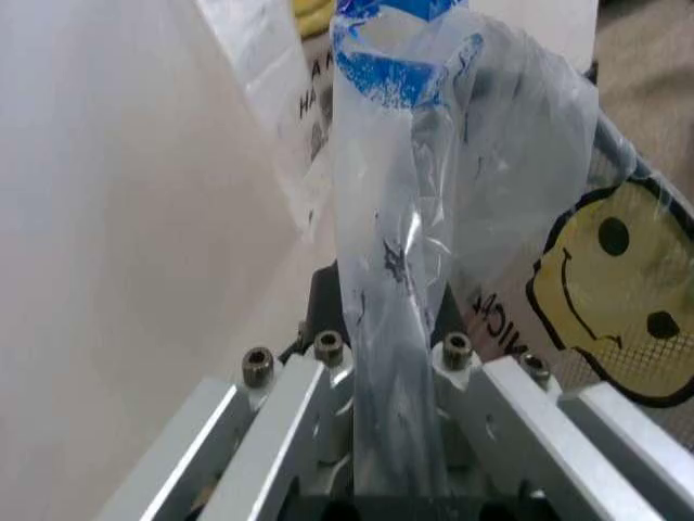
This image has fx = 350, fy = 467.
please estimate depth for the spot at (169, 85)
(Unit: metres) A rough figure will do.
I'd say 0.37 m.
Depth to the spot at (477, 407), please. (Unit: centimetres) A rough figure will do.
Close to 8 cm.
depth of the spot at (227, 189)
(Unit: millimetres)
The camera is 438 mm from the spot at (227, 189).
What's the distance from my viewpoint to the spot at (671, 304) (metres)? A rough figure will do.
About 0.17 m from the camera.
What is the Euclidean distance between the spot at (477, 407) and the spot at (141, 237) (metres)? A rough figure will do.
Roughly 0.43 m.
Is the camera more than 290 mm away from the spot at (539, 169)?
no
